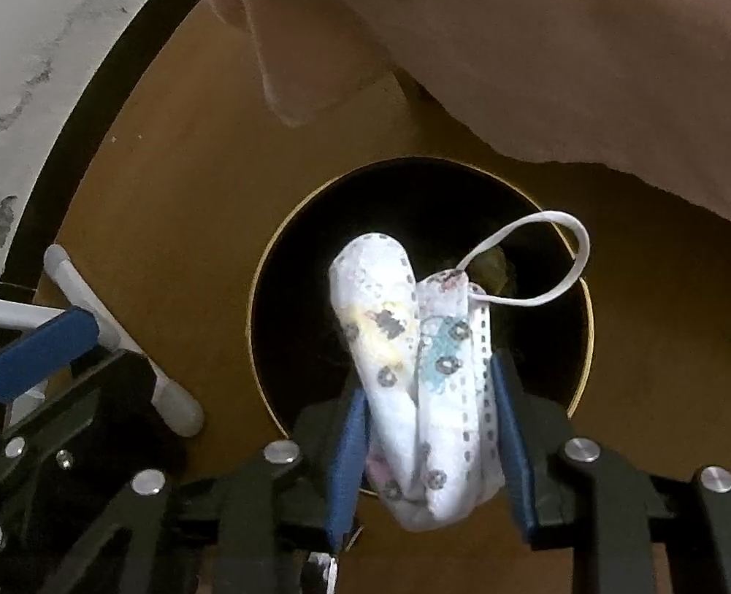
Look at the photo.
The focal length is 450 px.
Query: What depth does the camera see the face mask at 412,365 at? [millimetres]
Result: 108 millimetres
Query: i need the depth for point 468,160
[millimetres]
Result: 539 millimetres
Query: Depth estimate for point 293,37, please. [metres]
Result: 0.269 metres
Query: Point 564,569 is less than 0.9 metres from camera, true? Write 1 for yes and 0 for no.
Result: 1
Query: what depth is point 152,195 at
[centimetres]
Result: 69.8 centimetres
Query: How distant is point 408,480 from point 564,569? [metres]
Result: 0.512 metres
